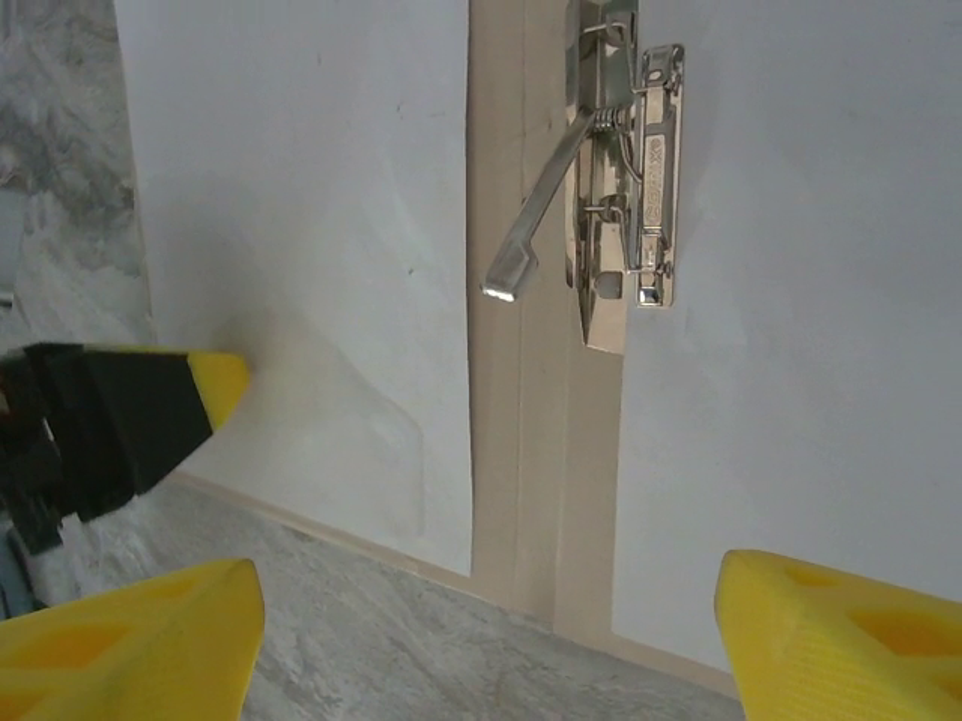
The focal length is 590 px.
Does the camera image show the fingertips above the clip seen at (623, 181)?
No.
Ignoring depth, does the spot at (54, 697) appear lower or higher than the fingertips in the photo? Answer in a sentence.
The spot at (54, 697) is lower in the photo.
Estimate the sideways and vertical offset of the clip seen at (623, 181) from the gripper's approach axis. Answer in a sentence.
It's 0.041m right and 0.046m up.
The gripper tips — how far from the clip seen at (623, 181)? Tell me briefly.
My estimate: 0.126m.
